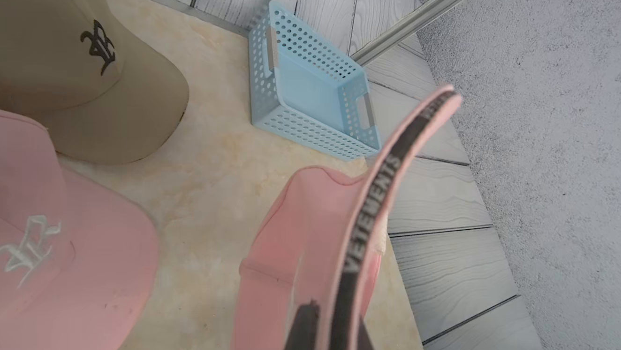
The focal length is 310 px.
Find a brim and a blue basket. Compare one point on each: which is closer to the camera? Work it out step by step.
Brim: pixel (115, 128), depth ≈ 32.7 cm
Blue basket: pixel (308, 84), depth ≈ 67.5 cm
Depths: 32.7 < 67.5
Closer: brim
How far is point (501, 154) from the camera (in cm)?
64.3
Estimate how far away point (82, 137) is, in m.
0.31
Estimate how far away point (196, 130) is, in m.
0.43
